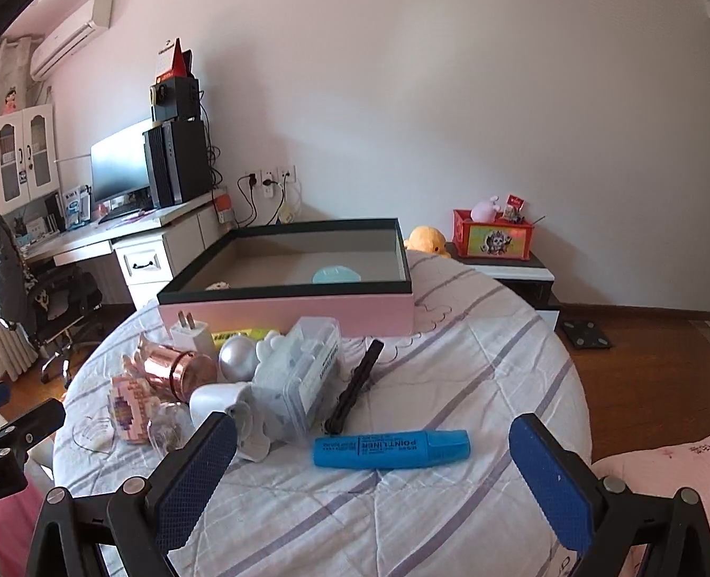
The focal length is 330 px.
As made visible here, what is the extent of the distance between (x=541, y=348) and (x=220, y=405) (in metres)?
0.285

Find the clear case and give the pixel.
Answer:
[300,379]

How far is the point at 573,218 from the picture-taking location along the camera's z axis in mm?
1375

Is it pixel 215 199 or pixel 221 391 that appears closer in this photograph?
pixel 221 391

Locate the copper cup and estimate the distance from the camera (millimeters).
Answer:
(179,372), 232 millimeters

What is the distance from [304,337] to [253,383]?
54mm

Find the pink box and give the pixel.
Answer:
[292,309]

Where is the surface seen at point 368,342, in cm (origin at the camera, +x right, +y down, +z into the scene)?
(1.3, 5.3, 31.4)

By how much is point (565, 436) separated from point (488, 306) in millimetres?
191

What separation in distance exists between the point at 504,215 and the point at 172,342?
55.52 inches

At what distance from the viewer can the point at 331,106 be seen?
1308 mm

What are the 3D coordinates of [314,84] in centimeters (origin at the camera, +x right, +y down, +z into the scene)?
(-19.1, -92.9, 126.6)

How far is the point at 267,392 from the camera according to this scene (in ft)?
0.629

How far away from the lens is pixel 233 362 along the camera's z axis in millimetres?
253

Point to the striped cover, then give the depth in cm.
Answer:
(429, 543), 13.3 cm

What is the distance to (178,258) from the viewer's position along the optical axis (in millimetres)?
1157

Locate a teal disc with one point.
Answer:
(336, 274)

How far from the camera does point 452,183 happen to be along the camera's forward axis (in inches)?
55.29

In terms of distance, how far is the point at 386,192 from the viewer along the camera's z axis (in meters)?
1.457

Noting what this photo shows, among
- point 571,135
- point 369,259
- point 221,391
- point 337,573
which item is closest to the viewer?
point 337,573

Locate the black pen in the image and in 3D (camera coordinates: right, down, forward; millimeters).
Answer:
[355,385], at (0, 74, 242)

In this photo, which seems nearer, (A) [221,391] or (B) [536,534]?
(B) [536,534]

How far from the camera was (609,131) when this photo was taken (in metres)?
1.141
